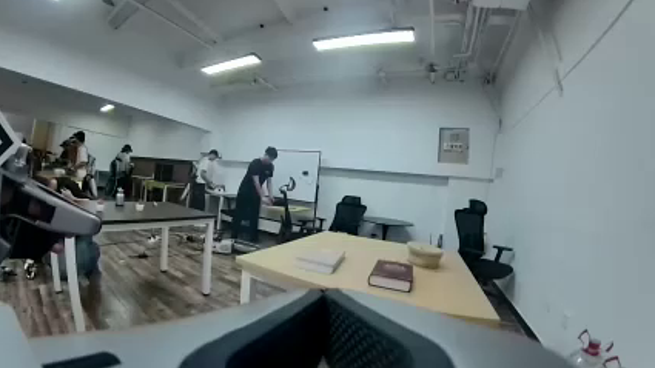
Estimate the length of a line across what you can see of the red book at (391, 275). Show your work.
Real size ≈ 15.7 cm
Endpoints: (371, 272), (414, 279)
Size in the image = √((414 - 371)² + (279 - 272)²) = 44 px
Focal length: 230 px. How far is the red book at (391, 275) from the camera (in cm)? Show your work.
Distance from the camera = focal length × real size / size in the image = 230 × 15.7 / 44 = 82.1 cm
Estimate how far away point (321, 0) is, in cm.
251.6
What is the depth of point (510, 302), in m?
1.873
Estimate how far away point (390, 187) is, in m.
3.627
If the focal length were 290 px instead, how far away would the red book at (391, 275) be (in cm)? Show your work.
Distance from the camera = focal length × real size / size in the image = 290 × 15.7 / 44 = 103.5 cm
